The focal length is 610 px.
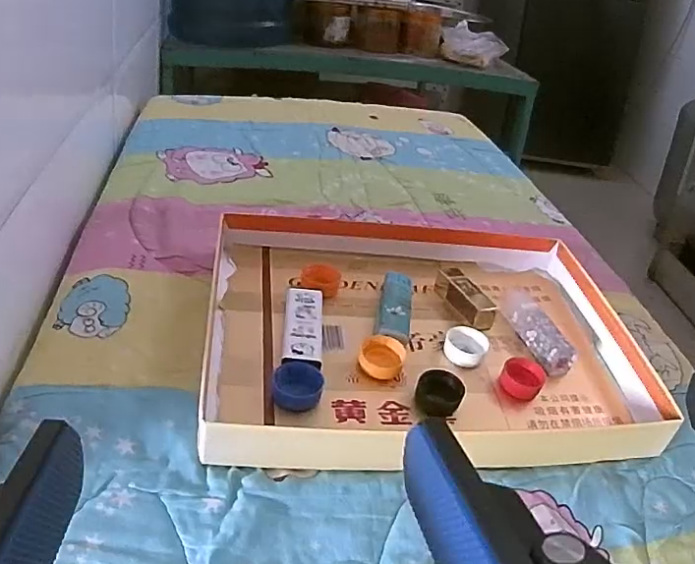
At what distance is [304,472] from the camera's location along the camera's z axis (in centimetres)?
31.0

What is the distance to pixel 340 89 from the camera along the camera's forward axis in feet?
6.161

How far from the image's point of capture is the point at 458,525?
0.093m

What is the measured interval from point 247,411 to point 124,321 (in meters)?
0.116

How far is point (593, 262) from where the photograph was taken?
1.875 feet

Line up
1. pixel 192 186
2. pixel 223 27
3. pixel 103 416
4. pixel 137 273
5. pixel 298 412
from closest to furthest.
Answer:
pixel 103 416
pixel 298 412
pixel 137 273
pixel 192 186
pixel 223 27

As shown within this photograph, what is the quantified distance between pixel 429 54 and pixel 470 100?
1302 millimetres

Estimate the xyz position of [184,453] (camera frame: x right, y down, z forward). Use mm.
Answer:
(-84, 91, 303)

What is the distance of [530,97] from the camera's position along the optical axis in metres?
1.255

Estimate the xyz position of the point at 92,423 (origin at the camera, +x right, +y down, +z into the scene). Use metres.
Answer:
(-0.139, 0.080, 0.307)

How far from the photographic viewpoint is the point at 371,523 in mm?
289

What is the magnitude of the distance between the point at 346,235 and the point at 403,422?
189 millimetres

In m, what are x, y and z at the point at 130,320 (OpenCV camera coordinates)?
(-0.145, 0.027, 0.388)

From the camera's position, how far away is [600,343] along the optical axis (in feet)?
1.453

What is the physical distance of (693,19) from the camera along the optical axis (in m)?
1.942

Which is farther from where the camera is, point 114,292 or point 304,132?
point 304,132

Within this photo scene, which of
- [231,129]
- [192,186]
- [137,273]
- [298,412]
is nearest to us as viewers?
[298,412]

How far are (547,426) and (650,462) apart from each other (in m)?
0.079

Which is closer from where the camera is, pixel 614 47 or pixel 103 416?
pixel 103 416

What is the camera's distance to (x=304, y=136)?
0.740 metres

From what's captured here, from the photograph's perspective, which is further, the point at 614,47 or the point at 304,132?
the point at 614,47

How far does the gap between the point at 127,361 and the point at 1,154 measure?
0.491ft

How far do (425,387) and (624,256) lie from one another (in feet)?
5.516
